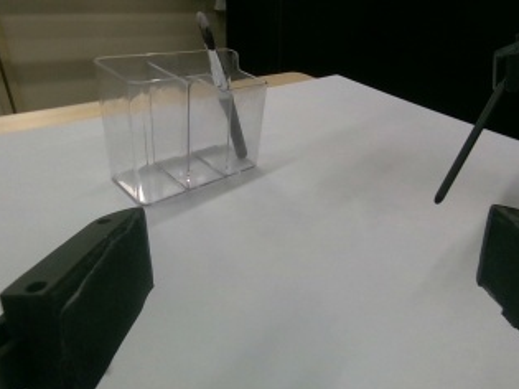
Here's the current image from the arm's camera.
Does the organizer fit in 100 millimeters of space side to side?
No.
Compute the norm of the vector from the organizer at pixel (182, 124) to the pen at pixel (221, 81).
56 millimeters.
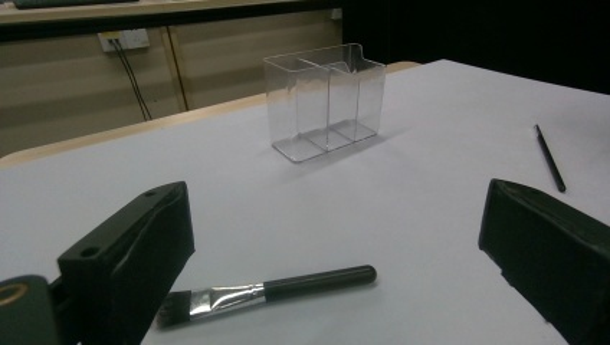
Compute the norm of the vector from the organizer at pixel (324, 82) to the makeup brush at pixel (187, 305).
225 millimeters.
